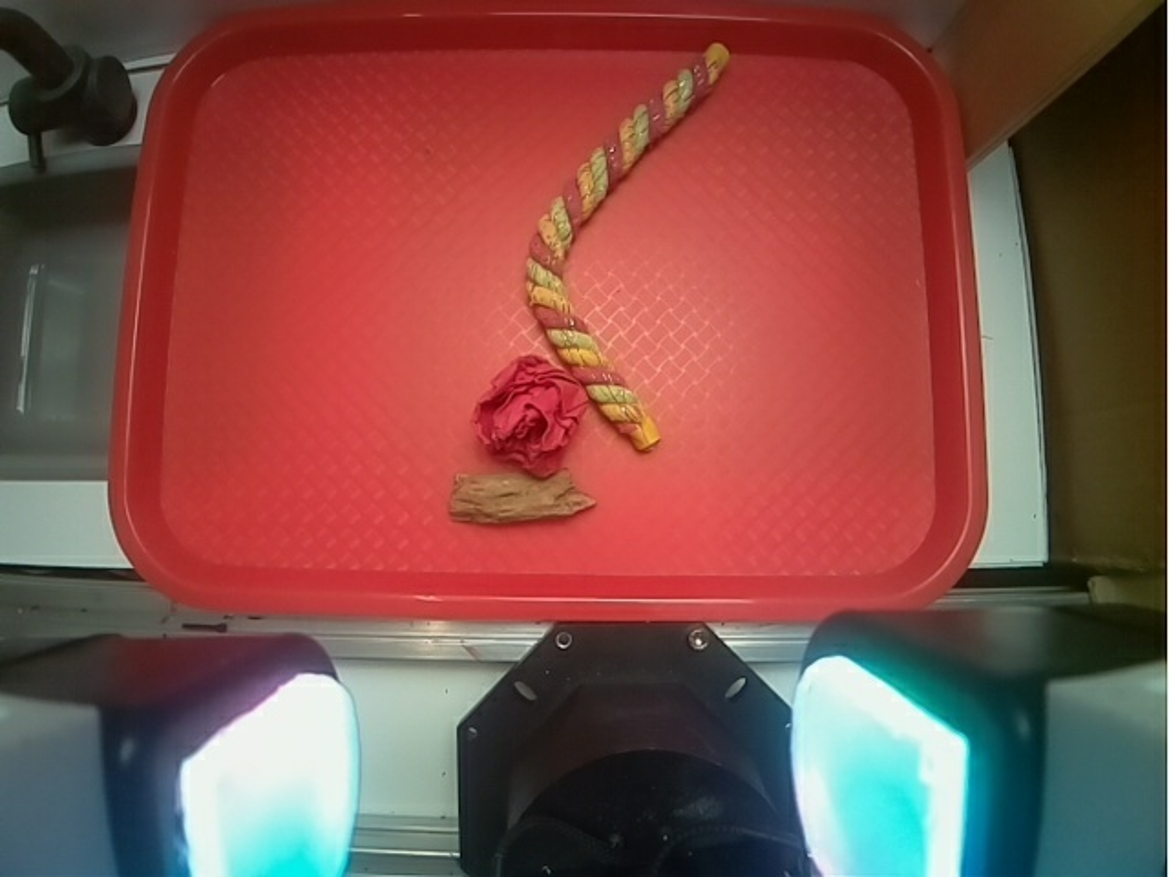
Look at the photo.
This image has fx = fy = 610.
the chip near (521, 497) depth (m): 0.268
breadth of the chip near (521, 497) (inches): 0.8
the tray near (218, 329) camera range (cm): 29.0
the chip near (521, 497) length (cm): 6.2
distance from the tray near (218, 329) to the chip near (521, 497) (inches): 6.8
